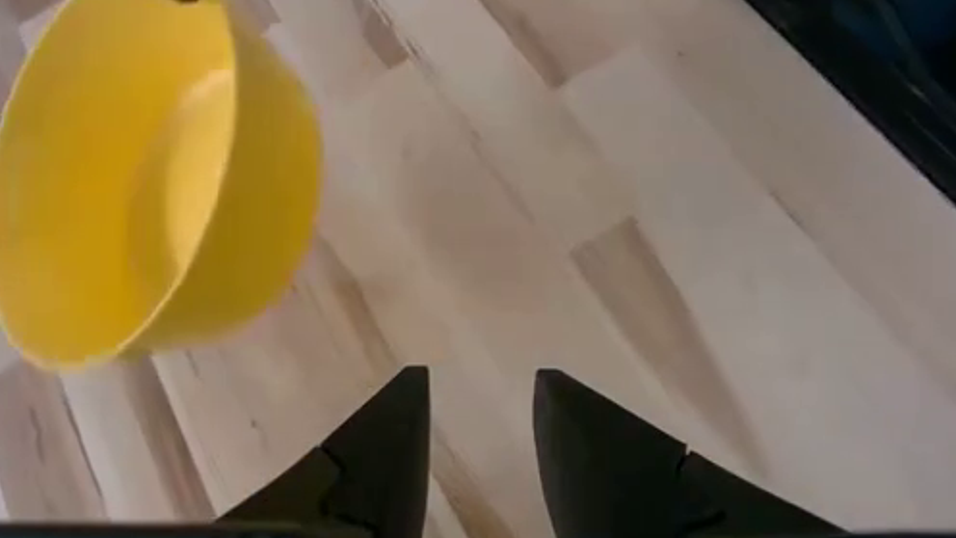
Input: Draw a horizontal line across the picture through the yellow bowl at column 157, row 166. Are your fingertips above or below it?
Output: The fingertips appear below the yellow bowl at column 157, row 166 in the picture.
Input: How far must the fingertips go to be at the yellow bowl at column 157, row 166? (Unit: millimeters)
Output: Looks like 162 mm.
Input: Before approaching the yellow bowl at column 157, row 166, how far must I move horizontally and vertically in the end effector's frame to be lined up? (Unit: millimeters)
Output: Shift 105 mm to the left and 25 mm up.
